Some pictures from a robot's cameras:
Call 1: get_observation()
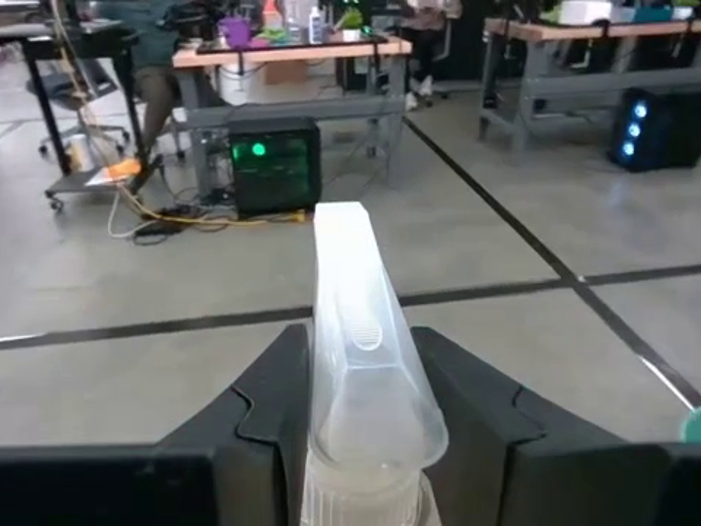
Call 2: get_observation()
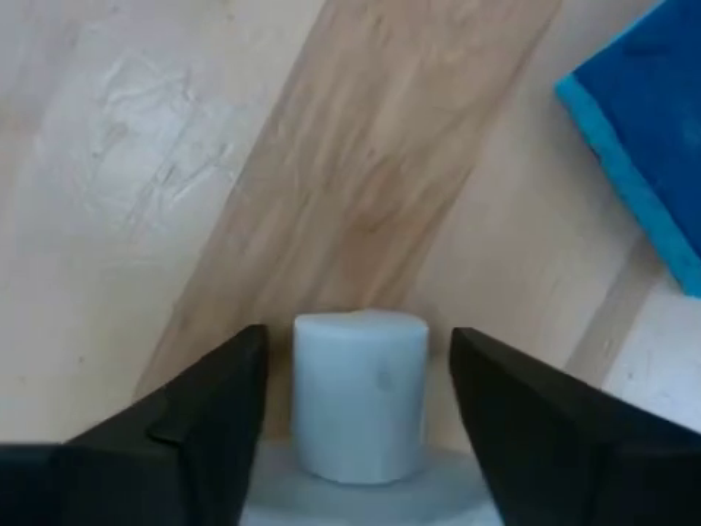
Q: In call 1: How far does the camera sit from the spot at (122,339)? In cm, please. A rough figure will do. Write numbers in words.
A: one hundred eighty-nine centimetres
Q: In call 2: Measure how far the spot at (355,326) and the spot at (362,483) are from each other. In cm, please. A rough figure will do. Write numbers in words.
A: three centimetres
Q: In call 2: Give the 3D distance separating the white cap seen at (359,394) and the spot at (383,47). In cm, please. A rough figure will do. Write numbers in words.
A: seven centimetres
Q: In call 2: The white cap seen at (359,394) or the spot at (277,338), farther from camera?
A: the spot at (277,338)
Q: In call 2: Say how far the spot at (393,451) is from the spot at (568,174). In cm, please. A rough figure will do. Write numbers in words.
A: seven centimetres
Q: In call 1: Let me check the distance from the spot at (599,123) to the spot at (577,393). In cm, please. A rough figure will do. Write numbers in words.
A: three hundred three centimetres
